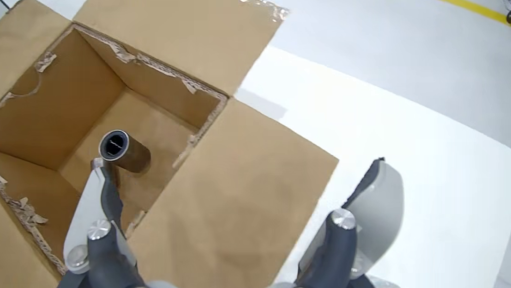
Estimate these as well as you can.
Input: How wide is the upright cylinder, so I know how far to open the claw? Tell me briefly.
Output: 4.8 centimetres or so.
